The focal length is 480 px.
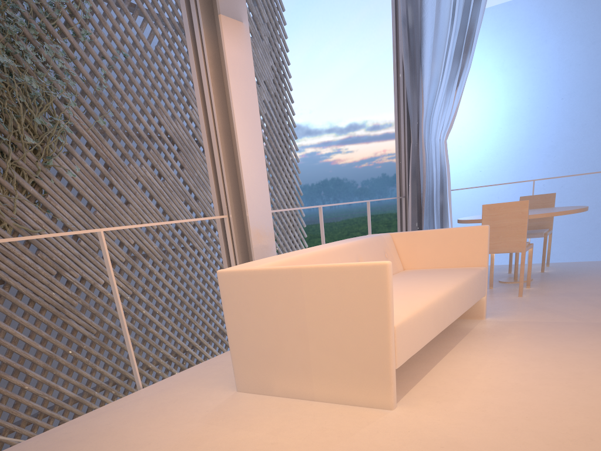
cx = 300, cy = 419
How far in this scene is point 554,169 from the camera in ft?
25.6

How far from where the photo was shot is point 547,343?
1.53 meters

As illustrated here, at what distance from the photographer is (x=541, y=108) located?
7.59 metres

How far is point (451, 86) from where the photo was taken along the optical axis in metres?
2.85

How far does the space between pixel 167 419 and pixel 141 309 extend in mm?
2406

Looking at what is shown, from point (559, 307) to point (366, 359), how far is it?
4.05 feet

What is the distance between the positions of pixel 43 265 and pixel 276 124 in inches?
128

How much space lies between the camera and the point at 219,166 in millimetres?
1745

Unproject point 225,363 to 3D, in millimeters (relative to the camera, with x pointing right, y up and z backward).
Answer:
(-270, 201, -1731)

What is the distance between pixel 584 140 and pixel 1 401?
8.78 m

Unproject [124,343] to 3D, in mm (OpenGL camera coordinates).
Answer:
(-1212, 521, -3317)

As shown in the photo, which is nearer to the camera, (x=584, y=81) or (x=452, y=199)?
(x=584, y=81)

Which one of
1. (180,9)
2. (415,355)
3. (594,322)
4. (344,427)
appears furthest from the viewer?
(180,9)

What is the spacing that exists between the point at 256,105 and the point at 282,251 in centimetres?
369

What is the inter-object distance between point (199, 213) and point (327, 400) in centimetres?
323

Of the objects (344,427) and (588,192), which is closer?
(344,427)

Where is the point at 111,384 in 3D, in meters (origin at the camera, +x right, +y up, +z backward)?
(-1.30, 0.24, -3.31)

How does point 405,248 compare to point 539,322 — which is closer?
point 539,322

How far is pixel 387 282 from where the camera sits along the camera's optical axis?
1063 mm

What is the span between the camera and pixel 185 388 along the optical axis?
1518 mm

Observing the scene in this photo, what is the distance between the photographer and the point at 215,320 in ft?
13.8

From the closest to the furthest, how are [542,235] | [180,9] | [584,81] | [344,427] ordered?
1. [344,427]
2. [542,235]
3. [180,9]
4. [584,81]

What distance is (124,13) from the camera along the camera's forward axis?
317cm
